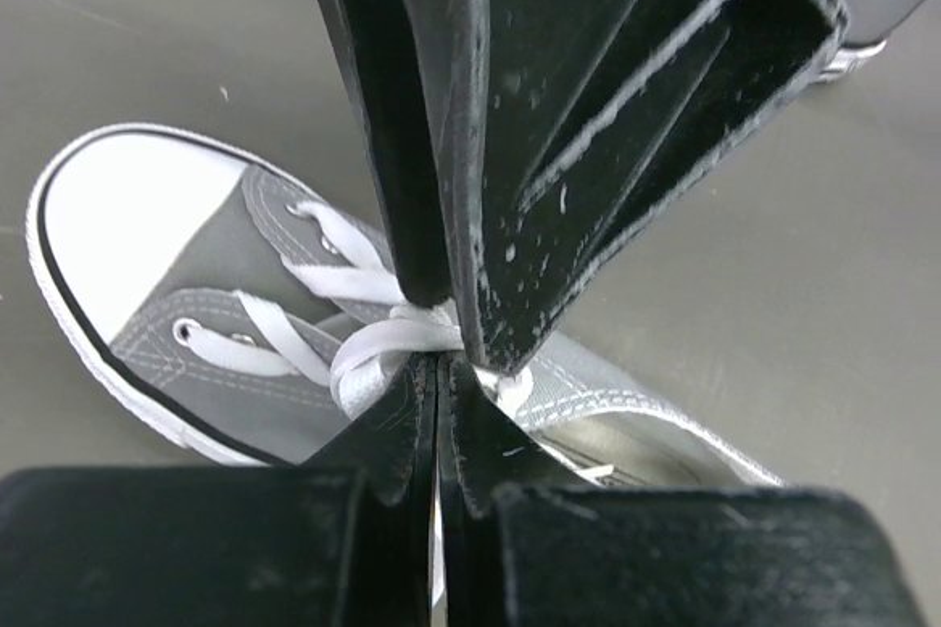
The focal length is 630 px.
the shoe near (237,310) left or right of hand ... left
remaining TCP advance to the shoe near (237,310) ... 1 inch
